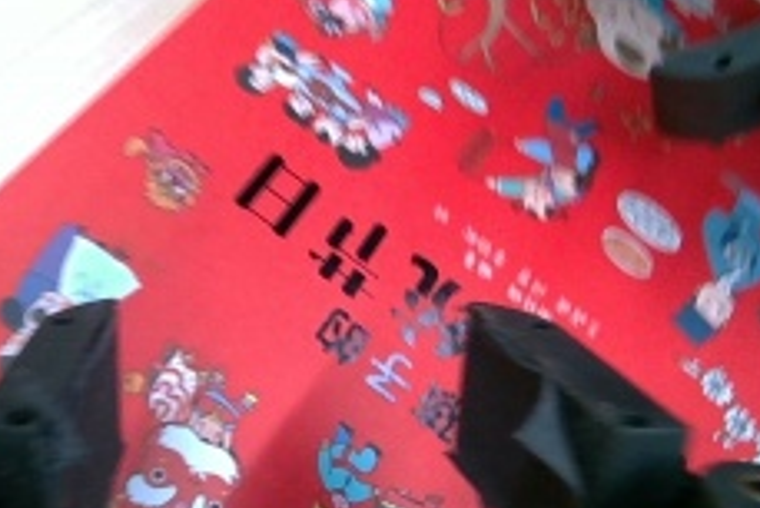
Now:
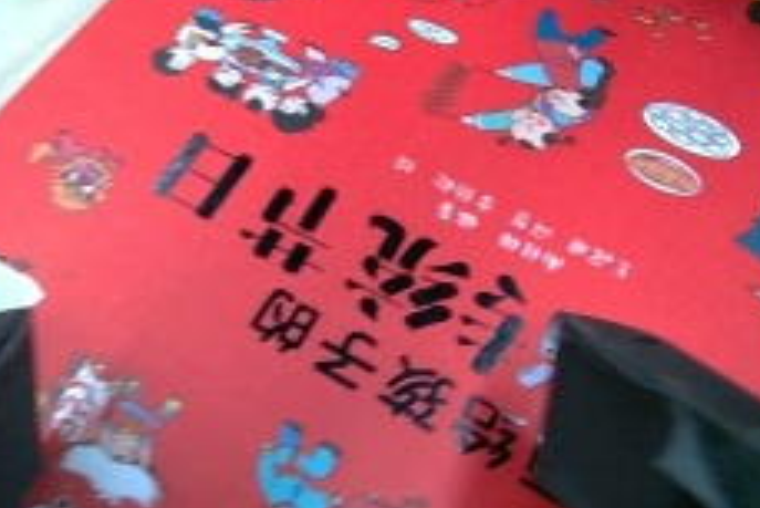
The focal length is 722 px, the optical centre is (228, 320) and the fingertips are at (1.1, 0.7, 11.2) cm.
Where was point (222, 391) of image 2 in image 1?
[291, 391]
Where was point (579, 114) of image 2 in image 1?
[572, 194]
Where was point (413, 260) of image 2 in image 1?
[442, 299]
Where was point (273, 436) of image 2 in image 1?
[331, 434]
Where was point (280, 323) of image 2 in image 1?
[338, 338]
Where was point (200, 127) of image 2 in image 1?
[277, 149]
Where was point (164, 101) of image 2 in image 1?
[246, 118]
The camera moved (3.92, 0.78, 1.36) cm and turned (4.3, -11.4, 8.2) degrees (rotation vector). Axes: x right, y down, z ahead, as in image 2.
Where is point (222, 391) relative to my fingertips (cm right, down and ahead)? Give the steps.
In image 1: (291, 391)
Lens distortion: small
Corrected for the turn = (291, 391) rotated by (-4.3, 11.4, -8.2) degrees = (455, 429)
Shift in x = 455 - 222 = 233 px
Pixels from centre = 455 - 228 = 227 px
Depth = (focal length * move right - pixels from centre * move ahead) / shift = (722 * 3.92 - 227 * 1.36) / 233 = (2830.24 - 308.72) / 233 = 2521.52 / 233 = 10.8 cm
Right of the camera = (x - centre x) * depth / focal length = (222 - 228) * 10.8 / 722 = -0.1 cm
Down from the camera = (y - centre y) * depth / focal length = (391 - 320) * 10.8 / 722 = 1.1 cm
From the fingertips = (right, down, depth) - fingertips = (-0.1, 1.1, 10.8) - (1.1, 0.7, 11.2) = (-1.2, 0.4, -0.4) cm
Between the fingers? yes
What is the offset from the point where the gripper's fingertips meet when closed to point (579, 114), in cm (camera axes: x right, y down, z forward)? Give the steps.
In image 1: (572, 194)
Lens distortion: small
Corrected for the turn = (572, 194) rotated by (-4.3, 11.4, -8.2) degrees = (741, 173)
Shift in x = 741 - 579 = 162 px
Pixels from centre = 741 - 228 = 513 px
Depth = (focal length * move right - pixels from centre * move ahead) / shift = (722 * 3.92 - 513 * 1.36) / 162 = (2830.24 - 697.68) / 162 = 2132.56 / 162 = 13.2 cm
Right of the camera = (x - centre x) * depth / focal length = (579 - 228) * 13.2 / 722 = 6.4 cm
Down from the camera = (y - centre y) * depth / focal length = (114 - 320) * 13.2 / 722 = -3.8 cm
From the fingertips = (right, down, depth) - fingertips = (6.4, -3.8, 13.2) - (1.1, 0.7, 11.2) = (5.3, -4.5, 2.0) cm
Between the fingers? no
